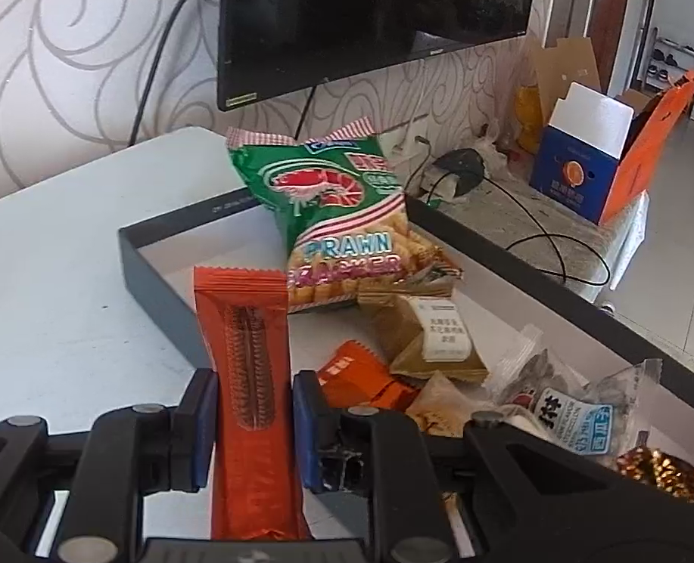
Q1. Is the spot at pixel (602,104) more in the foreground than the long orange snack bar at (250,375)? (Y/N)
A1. N

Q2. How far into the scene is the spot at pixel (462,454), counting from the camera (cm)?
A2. 9.7 cm

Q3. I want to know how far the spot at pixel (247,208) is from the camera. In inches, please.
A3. 13.5 in

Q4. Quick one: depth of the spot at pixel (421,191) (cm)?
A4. 121.6 cm

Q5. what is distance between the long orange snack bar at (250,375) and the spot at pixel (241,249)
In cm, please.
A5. 20.6 cm

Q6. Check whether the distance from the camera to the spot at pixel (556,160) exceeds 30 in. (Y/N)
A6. Y

